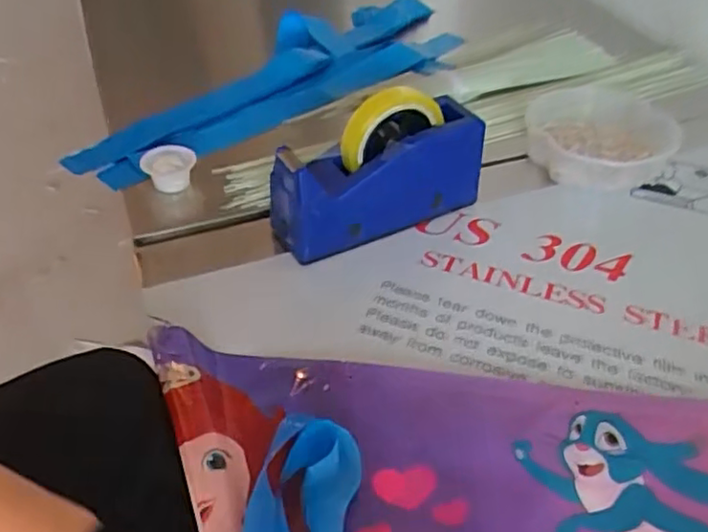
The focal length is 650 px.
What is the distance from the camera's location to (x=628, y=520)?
0.424m

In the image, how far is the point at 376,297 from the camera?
0.572 m

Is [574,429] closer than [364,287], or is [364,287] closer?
[574,429]

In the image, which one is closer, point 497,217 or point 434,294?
point 434,294

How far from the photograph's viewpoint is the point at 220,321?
0.548 meters

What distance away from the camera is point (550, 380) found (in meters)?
0.508

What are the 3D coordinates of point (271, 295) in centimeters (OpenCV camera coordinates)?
(-7.3, 2.6, 57.1)

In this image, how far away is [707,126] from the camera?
787 millimetres

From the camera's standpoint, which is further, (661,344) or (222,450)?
(661,344)

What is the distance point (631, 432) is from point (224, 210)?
1.362 ft

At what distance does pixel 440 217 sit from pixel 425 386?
0.683 ft

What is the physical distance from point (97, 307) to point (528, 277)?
3.001ft

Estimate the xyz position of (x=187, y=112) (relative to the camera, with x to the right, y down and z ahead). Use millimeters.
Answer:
(-191, -176, 745)

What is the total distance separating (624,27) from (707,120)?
0.786 feet

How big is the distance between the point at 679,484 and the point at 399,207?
1.053ft

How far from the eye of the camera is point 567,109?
2.446 feet

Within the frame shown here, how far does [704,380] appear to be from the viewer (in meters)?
0.510

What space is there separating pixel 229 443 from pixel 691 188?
0.550 meters

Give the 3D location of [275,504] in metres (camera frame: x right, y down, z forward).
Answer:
(-0.051, 0.153, 0.418)

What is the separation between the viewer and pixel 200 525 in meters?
0.411

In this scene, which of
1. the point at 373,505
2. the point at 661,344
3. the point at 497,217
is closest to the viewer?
the point at 373,505

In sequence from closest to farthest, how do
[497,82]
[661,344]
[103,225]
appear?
[661,344] < [497,82] < [103,225]

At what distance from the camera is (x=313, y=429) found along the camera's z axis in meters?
0.435
